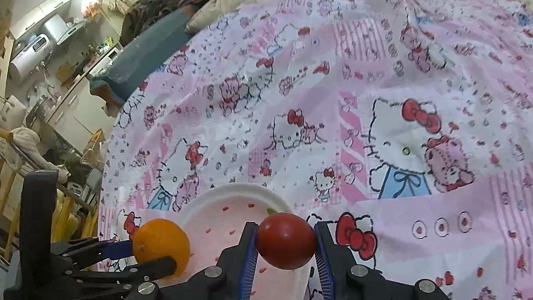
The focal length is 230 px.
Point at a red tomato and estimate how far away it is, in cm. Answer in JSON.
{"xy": [286, 239], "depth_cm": 9.7}
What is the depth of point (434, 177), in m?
0.185
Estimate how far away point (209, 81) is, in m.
0.386
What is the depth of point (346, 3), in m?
0.454
